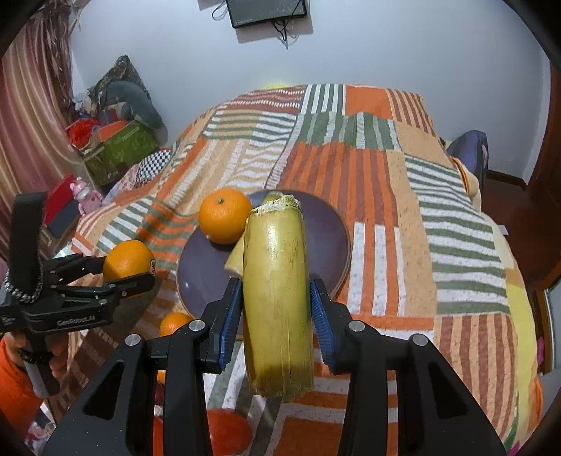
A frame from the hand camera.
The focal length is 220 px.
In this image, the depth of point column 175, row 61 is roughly 94 centimeters.
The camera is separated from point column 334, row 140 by 35 centimeters.
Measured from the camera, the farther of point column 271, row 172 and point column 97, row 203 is point column 97, row 203.
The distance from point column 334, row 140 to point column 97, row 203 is 98 centimeters.
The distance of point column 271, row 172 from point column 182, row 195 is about 15 centimeters.
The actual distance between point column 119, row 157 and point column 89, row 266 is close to 133 centimeters.
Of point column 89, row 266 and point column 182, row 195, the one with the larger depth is point column 182, row 195.
